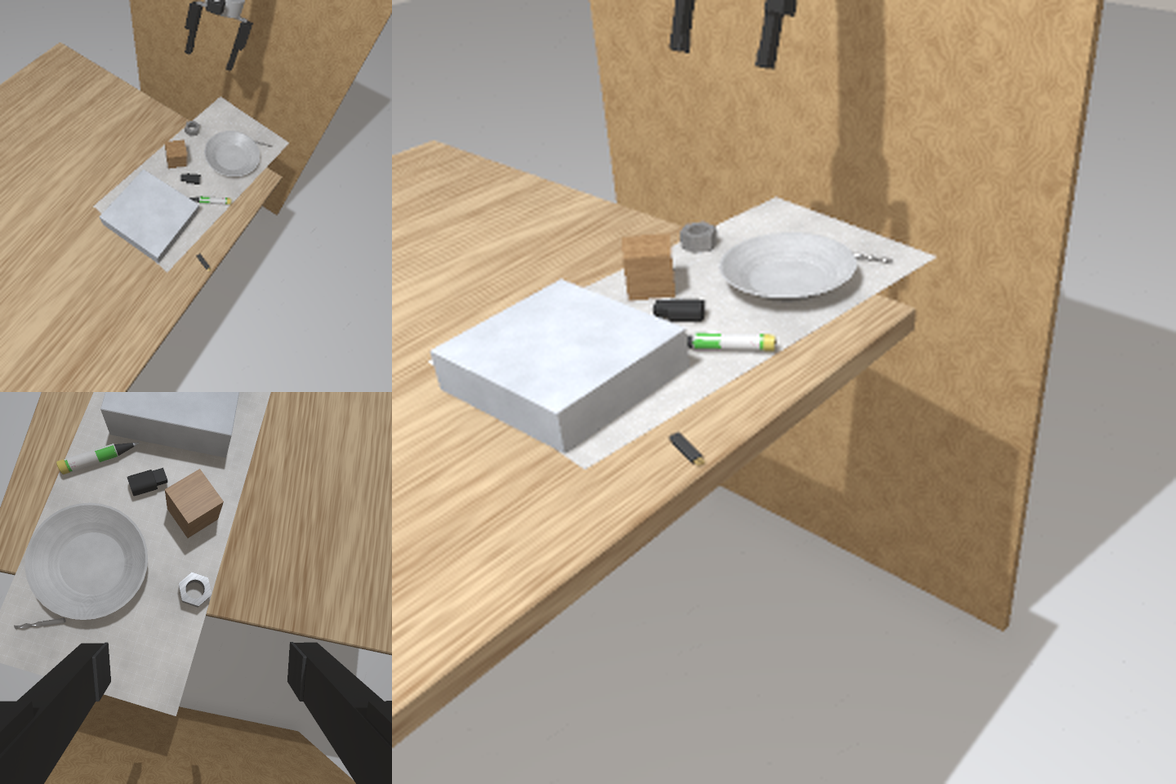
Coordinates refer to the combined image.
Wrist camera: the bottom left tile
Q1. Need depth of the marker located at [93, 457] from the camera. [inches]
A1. Roughly 13.9 inches

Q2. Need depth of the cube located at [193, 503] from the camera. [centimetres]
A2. Roughly 31.1 centimetres

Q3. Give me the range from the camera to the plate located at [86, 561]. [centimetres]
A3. Roughly 34.2 centimetres

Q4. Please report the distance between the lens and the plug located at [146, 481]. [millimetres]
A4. Roughly 349 millimetres

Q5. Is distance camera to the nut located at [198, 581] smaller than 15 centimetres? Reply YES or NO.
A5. NO

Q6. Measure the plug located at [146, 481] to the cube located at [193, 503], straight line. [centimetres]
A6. Roughly 8.5 centimetres

